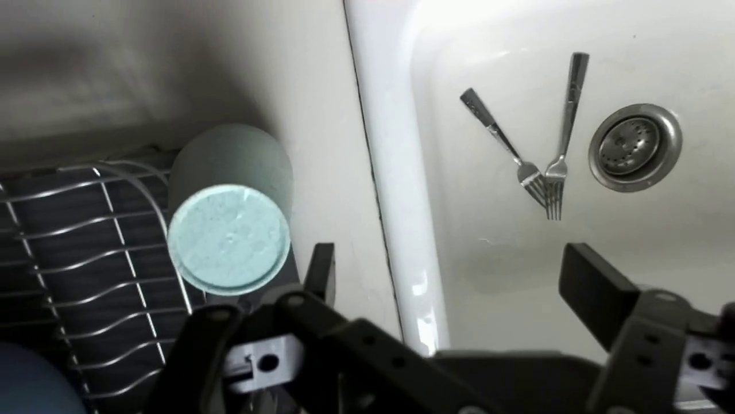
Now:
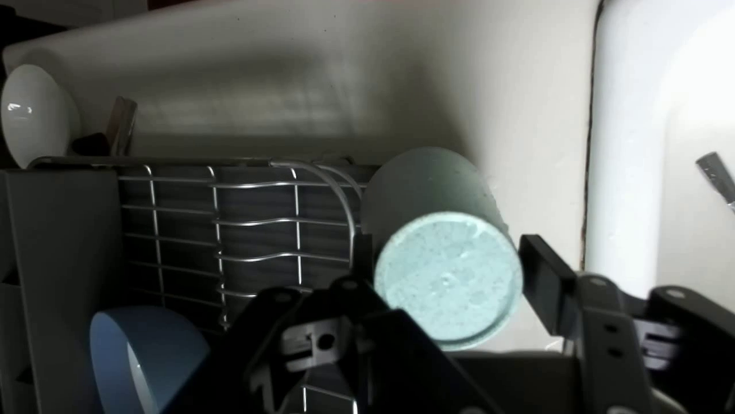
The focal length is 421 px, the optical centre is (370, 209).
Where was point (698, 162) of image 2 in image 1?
[461, 98]
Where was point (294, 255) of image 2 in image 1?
[120, 251]
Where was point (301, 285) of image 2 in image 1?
[136, 278]
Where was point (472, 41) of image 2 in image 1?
[246, 19]
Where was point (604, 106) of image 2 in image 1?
[364, 68]
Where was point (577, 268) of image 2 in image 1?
[374, 203]
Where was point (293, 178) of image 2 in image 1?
[96, 176]
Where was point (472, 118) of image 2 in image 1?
[262, 91]
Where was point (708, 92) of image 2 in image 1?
[458, 39]
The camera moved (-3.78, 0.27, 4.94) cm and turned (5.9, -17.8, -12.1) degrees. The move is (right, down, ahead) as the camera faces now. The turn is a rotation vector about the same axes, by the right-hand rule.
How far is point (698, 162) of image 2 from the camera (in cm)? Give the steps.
Same point in image 1: (461, 98)
Lens distortion: small
Without the rotation = (461, 98) rotated by (-5.9, 17.8, 12.1) degrees = (629, 170)
Shift in x = 629 - 698 = -69 px
Pixels from centre = 629 - 370 = 259 px
Depth = (focal length * move right - pixels from centre * move ahead) / shift = (421 * (-3.78) - 259 * 4.94) / (-69) = (-1591.38 - 1279.46) / (-69) = -2870.84 / (-69) = 41.6 cm
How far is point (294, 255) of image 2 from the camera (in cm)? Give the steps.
Same point in image 1: (120, 251)
Lens distortion: small
Without the rotation = (120, 251) rotated by (-5.9, 17.8, 12.1) degrees = (264, 253)
Shift in x = 264 - 294 = -30 px
Pixels from centre = 264 - 370 = -106 px
Depth = (focal length * move right - pixels from centre * move ahead) / shift = (421 * (-3.78) - (-106) * 4.94) / (-30) = (-1591.38 - (-523.64)) / (-30) = -1067.74 / (-30) = 35.6 cm
